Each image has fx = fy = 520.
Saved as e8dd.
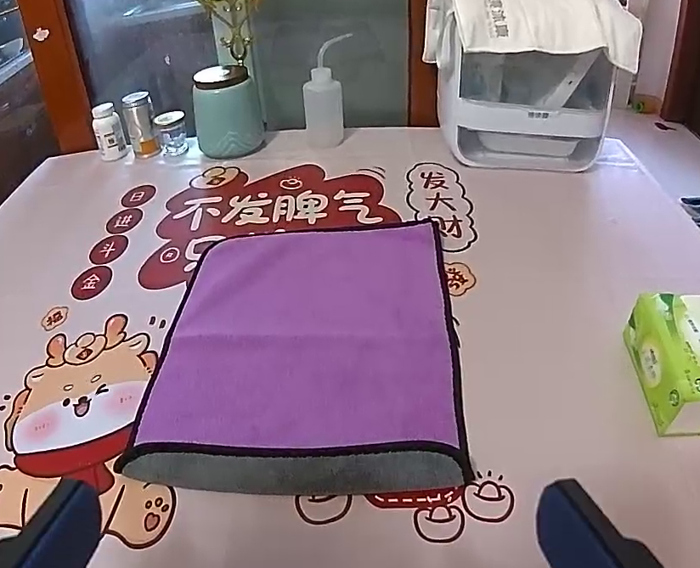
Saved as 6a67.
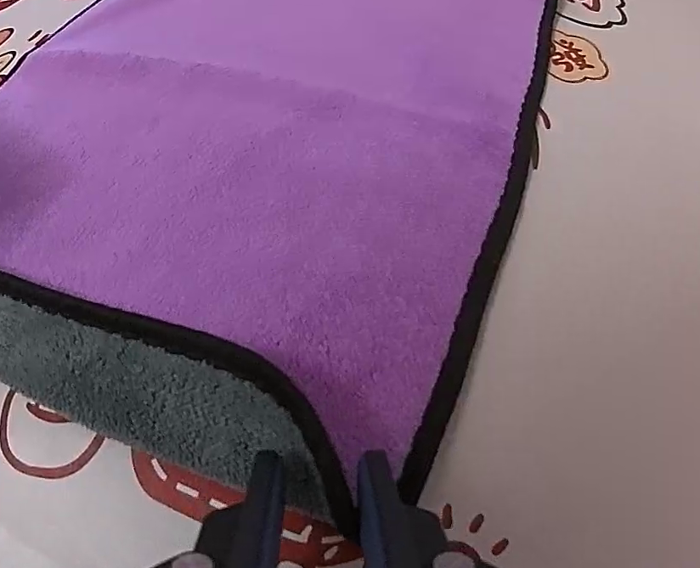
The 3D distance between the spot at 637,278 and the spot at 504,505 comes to 10.1 centimeters.
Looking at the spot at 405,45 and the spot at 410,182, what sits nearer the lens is the spot at 410,182.
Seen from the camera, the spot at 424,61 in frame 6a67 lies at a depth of 23.3 centimeters.
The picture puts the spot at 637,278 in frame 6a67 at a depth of 17.6 centimeters.
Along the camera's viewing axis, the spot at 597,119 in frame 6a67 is 22.3 centimeters out.
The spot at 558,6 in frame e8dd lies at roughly 59.9 centimeters from the camera.
